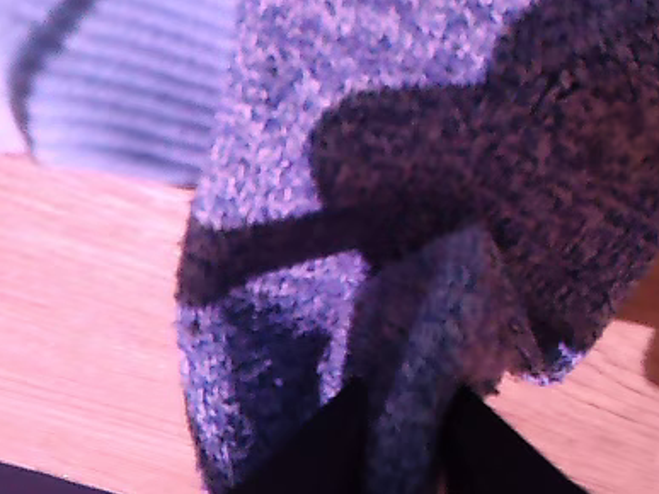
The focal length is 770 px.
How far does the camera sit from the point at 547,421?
0.585 feet

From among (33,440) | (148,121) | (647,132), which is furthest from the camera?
(33,440)

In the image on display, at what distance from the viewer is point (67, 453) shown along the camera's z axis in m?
0.203

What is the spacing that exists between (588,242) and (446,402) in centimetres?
4.8

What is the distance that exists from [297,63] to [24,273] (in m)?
0.082

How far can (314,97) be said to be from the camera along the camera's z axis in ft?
0.468

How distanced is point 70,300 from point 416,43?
0.324 ft

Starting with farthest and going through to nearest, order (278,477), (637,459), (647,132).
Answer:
1. (637,459)
2. (647,132)
3. (278,477)

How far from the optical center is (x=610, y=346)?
0.167 meters

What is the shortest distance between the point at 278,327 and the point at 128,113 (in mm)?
52

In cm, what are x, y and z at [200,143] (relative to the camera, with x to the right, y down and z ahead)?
(-2.6, -2.1, 15.8)

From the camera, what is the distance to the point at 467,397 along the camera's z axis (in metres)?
0.121

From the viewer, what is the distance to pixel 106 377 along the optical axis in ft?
0.622

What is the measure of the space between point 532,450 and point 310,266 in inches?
2.51

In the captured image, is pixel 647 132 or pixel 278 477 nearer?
pixel 278 477

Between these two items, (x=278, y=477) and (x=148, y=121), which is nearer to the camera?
(x=278, y=477)

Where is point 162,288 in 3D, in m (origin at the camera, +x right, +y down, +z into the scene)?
(-0.037, 0.009, 0.176)

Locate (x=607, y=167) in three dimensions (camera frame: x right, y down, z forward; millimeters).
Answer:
(52, -15, 141)

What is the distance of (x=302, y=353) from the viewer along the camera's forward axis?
0.497 feet

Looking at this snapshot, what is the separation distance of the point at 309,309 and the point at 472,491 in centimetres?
6.1

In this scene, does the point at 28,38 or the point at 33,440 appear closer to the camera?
the point at 28,38

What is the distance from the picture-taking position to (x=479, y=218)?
5.73 inches

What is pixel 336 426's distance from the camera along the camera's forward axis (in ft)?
0.363
